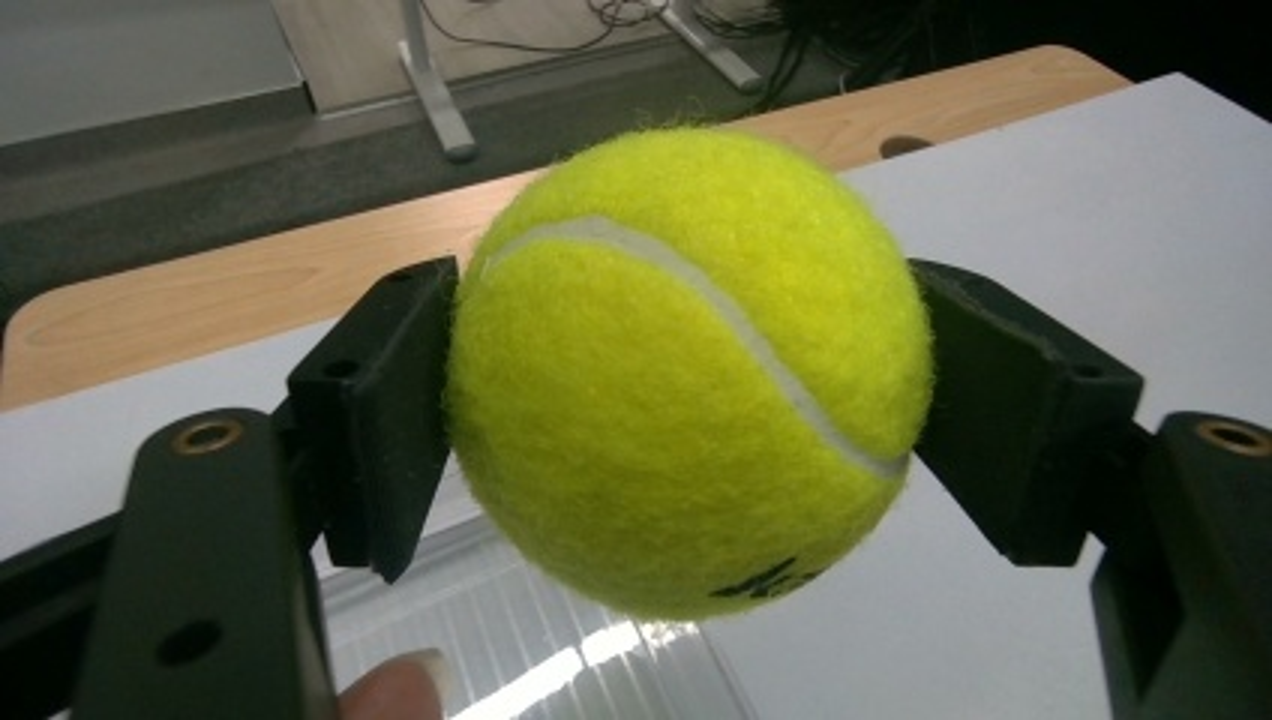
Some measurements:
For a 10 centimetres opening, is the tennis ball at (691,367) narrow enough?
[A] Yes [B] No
[A] Yes
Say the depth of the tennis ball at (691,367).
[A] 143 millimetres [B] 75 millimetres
[B] 75 millimetres
